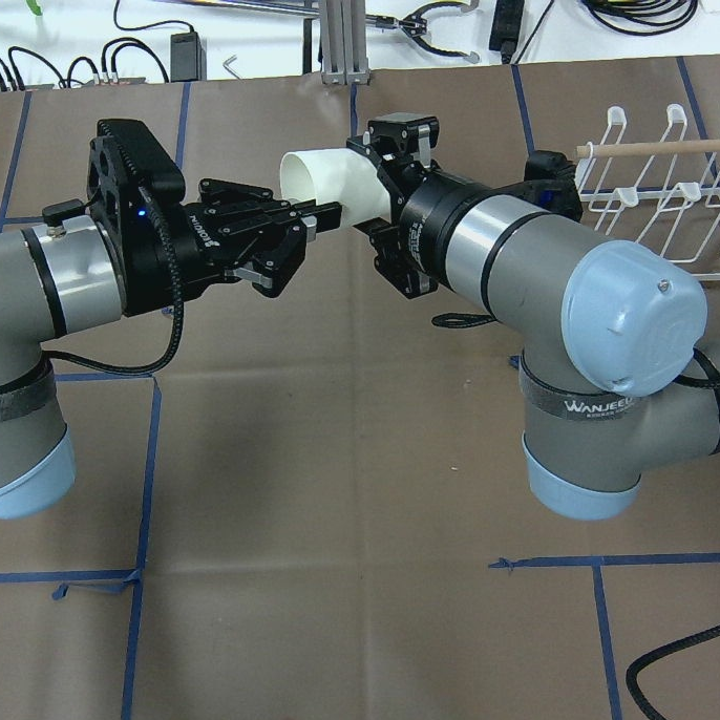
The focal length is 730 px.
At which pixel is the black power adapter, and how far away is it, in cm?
(509, 14), 120.7 cm
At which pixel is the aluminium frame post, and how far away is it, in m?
(343, 58), 1.028 m
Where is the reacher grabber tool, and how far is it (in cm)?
(416, 20), 121.6 cm
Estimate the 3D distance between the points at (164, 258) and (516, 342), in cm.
51.7
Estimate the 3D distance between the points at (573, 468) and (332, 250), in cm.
55.9
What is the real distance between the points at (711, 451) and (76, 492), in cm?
65.7
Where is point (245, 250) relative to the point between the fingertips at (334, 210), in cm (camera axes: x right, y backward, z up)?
-6.3, 6.2, -4.3
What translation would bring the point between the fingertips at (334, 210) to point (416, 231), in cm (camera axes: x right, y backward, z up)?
5.8, 7.8, -3.2
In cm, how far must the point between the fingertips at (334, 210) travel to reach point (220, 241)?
10.8
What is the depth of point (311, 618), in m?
0.770
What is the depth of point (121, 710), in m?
0.741
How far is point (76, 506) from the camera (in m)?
0.830
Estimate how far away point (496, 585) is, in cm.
77.3
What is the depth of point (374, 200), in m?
0.591
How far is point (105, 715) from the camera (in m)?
0.741
